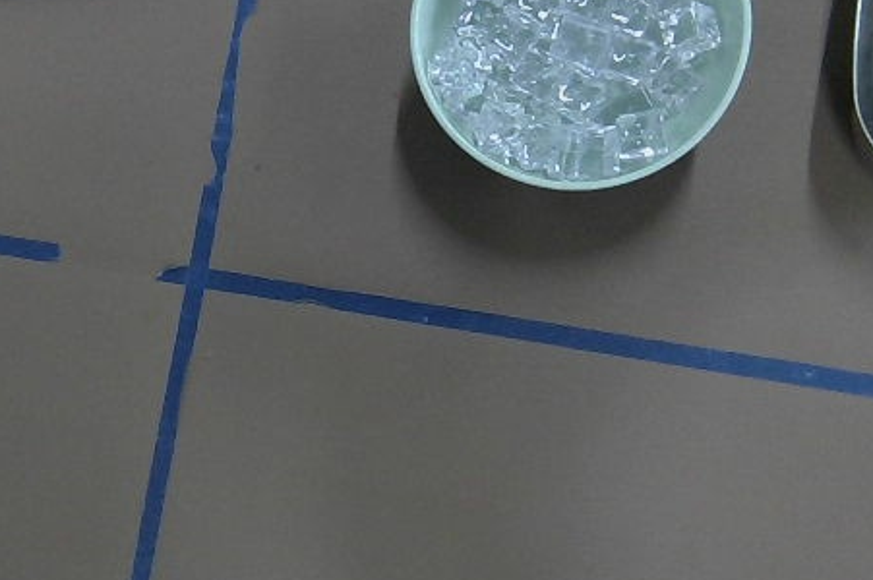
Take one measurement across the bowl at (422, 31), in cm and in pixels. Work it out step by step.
Real size ≈ 13.5 cm
Opposite edges: (411, 28), (750, 28)
Size in pixels = 750 − 411 = 339 px
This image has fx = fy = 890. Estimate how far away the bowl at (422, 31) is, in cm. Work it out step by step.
Depth = focal length × real size / size in pixels = 890 × 13.5 / 339 = 35.4 cm
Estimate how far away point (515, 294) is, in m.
0.412
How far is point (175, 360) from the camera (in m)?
0.432
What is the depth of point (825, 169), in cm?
39.8
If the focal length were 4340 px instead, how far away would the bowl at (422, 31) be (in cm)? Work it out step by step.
Depth = focal length × real size / size in pixels = 4340 × 13.5 / 339 = 172.8 cm
